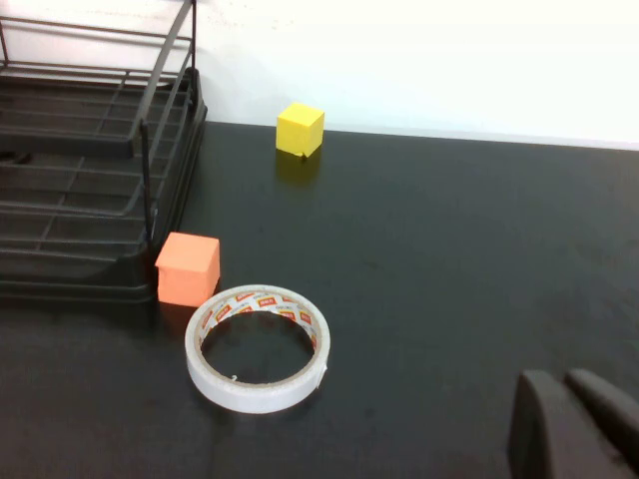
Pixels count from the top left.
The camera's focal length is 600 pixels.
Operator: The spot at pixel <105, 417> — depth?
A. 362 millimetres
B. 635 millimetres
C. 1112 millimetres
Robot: A
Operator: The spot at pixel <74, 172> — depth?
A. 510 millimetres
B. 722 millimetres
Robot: A
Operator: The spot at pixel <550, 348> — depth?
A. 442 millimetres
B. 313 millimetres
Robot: A
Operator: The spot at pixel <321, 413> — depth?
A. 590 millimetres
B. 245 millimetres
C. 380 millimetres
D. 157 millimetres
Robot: C
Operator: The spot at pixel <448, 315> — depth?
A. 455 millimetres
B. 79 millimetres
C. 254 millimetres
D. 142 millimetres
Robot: A
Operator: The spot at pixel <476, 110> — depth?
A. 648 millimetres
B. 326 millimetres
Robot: A
